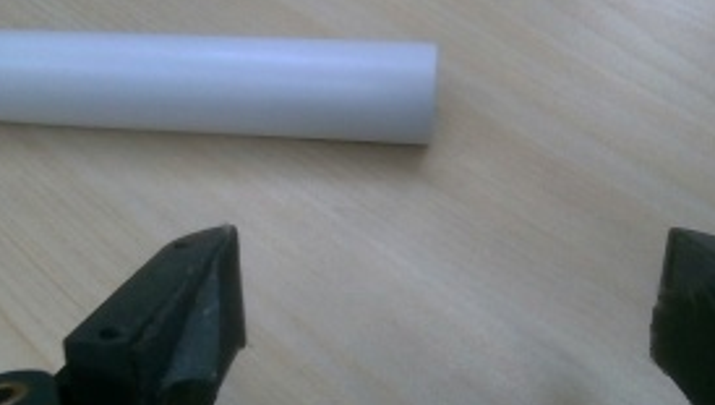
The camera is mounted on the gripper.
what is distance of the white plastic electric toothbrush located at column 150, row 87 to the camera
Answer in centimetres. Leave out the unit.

15.3

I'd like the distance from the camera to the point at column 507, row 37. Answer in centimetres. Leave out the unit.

17.4

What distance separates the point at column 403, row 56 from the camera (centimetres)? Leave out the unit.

14.5

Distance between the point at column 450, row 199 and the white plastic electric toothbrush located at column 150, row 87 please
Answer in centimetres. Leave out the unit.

8.4

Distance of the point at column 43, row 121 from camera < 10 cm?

No

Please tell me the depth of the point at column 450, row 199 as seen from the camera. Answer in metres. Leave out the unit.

0.149

